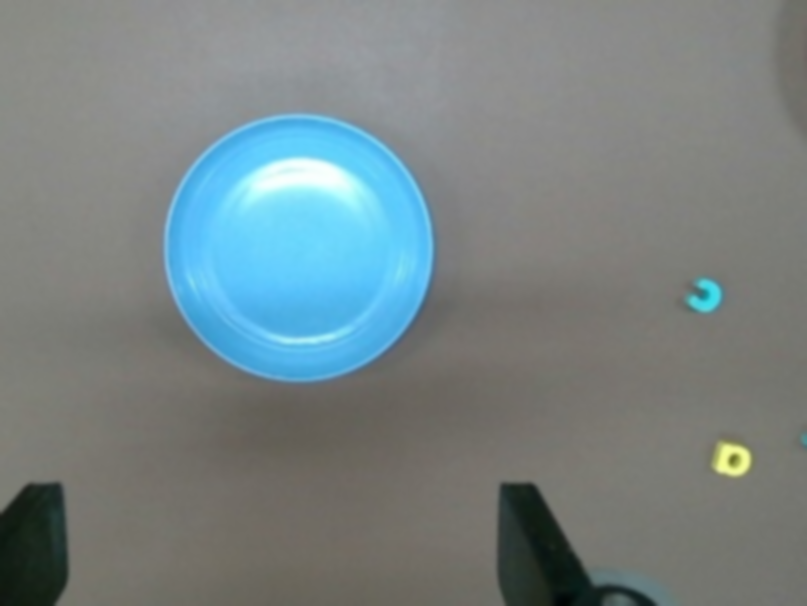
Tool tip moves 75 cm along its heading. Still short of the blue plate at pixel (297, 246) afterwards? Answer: no
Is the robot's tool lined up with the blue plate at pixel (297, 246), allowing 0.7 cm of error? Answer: no
